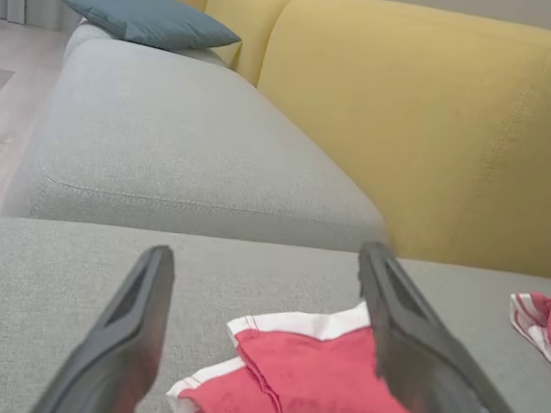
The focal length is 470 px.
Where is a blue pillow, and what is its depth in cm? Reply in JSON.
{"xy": [153, 20], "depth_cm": 157.5}
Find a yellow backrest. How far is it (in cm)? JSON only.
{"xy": [475, 114], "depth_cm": 68.5}
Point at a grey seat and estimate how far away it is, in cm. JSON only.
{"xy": [167, 152], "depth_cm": 67.4}
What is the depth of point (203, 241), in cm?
46.3
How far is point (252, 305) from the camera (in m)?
0.364
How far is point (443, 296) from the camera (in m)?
0.463
